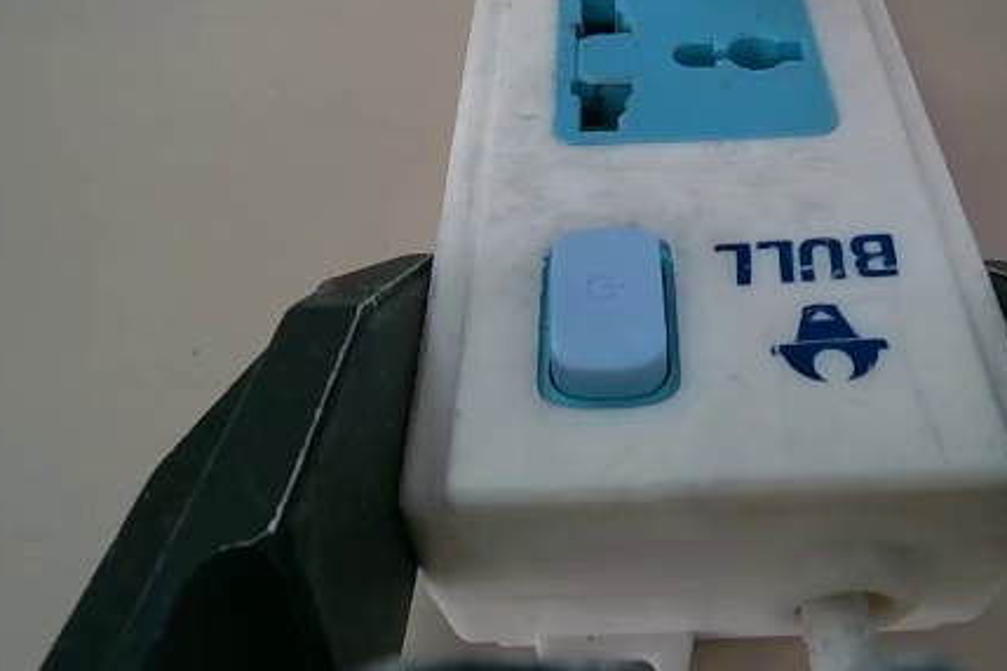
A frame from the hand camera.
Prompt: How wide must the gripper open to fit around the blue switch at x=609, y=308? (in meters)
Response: 0.011 m

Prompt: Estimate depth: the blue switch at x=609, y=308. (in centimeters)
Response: 8.0 cm

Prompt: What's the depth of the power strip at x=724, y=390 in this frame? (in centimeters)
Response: 7.8 cm

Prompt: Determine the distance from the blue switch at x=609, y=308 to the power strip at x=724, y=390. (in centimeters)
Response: 1.2 cm

